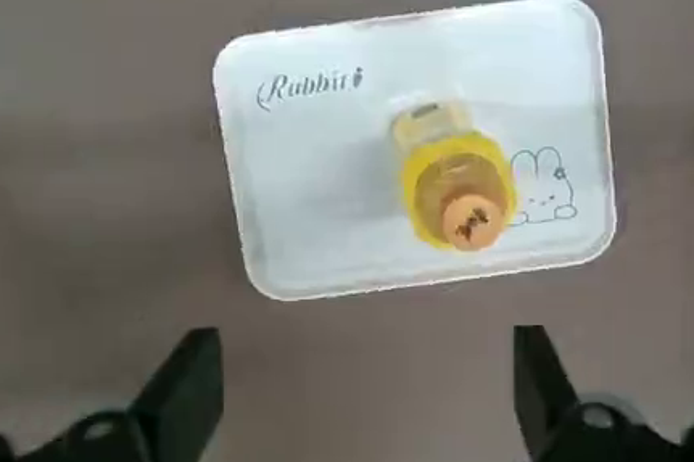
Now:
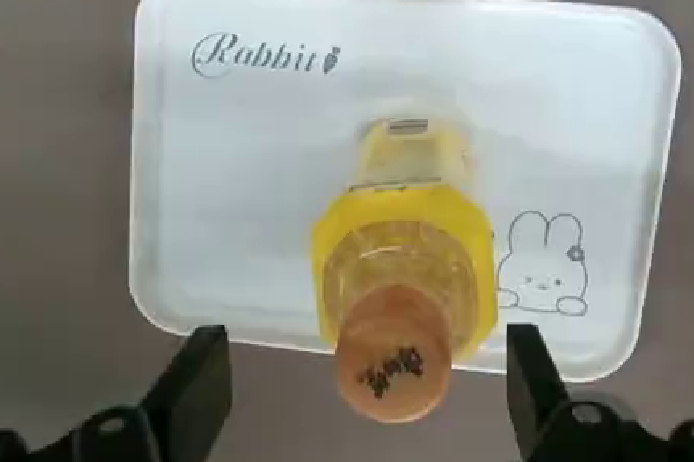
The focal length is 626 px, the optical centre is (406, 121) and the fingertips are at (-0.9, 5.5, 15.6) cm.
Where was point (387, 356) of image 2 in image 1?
[469, 216]
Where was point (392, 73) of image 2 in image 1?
[402, 77]
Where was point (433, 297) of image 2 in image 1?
[486, 187]
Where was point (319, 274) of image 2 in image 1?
[411, 197]
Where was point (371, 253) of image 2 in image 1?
[443, 174]
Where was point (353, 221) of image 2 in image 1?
[424, 162]
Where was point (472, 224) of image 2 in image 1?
[495, 152]
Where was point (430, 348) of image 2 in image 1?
[492, 207]
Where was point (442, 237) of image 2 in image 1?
[481, 159]
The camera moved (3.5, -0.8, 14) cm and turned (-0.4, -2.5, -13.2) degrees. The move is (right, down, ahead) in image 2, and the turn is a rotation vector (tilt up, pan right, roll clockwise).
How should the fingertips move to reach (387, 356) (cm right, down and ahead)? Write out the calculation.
Same point in image 1: (469, 216)
Lens distortion: small
Corrected for the turn = (469, 216) rotated by (0.4, 2.5, 13.2) degrees = (473, 227)
Parallax in y = 227 - 356 = -129 px
Pixels from centre = 227 - 121 = 106 px
Depth = (focal length · move down - pixels from centre · move ahead) / parallax = (626 · (-0.8) - 106 · 14) / (-129) = (-500.8 - 1484) / (-129) = -1984.8 / (-129) = 15.4 cm
Right of the camera = (x - centre x) · depth / focal length = (387 - 406) · 15.4 / 626 = -0.5 cm
Down from the camera = (y - centre y) · depth / focal length = (356 - 121) · 15.4 / 626 = 5.8 cm
Offset = (right, down, depth) - fingertips = (-0.5, 5.8, 15.4) - (-0.9, 5.5, 15.6) = (0.4, 0.3, -0.2) cm
If I closed now, would that point be between the fingertips? yes
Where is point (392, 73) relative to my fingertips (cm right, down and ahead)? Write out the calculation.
Same point in image 1: (402, 77)
Lens distortion: small
Corrected for the turn = (402, 77) rotated by (0.4, 2.5, 13.2) degrees = (440, 76)
Parallax in x = 440 - 392 = 48 px
Pixels from centre = 440 - 406 = 34 px
Depth = (focal length · move right - pixels from centre · move ahead) / parallax = (626 · 3.5 - 34 · 14) / 48 = (2191 - 476) / 48 = 1715 / 48 = 35.7 cm
Right of the camera = (x - centre x) · depth / focal length = (392 - 406) · 35.7 / 626 = -0.8 cm
Down from the camera = (y - centre y) · depth / focal length = (73 - 121) · 35.7 / 626 = -2.7 cm
Offset = (right, down, depth) - fingertips = (-0.8, -2.7, 35.7) - (-0.9, 5.5, 15.6) = (0.1, -8.2, 20.1) cm
If I closed now, would that point be between the fingertips? no
